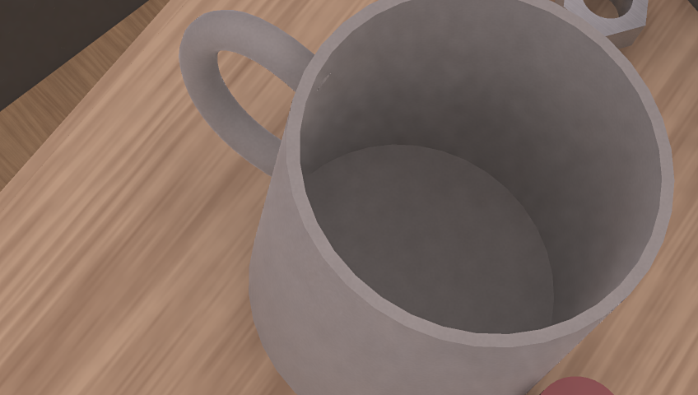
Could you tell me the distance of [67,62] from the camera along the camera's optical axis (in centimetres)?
170.9

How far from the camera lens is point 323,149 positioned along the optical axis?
0.42 m

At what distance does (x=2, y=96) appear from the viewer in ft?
5.41

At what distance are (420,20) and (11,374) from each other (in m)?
0.14

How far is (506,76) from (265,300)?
86 mm

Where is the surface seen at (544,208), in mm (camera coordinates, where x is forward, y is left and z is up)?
(430, -55, -3)

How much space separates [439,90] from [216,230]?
0.07 meters

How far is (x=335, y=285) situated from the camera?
335mm

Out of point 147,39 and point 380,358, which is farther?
point 147,39

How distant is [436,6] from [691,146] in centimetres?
13.2

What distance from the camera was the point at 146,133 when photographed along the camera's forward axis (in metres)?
0.44

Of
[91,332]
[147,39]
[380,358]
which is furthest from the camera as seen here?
[147,39]

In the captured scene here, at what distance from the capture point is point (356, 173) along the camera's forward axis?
0.44m

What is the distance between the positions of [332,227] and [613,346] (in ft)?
0.28

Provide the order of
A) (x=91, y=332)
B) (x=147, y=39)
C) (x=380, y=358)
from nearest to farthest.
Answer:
(x=380, y=358)
(x=91, y=332)
(x=147, y=39)

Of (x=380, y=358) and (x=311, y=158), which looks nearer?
(x=380, y=358)

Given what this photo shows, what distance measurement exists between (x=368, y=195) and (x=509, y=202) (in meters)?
0.04

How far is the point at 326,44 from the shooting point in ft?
1.15

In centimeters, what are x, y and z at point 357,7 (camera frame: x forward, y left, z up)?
(46.3, -0.3, 5.8)

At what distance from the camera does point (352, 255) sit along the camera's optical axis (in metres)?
0.43

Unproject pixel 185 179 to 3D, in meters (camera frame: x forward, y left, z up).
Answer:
(0.434, 0.046, 0.005)

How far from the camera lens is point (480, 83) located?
403mm
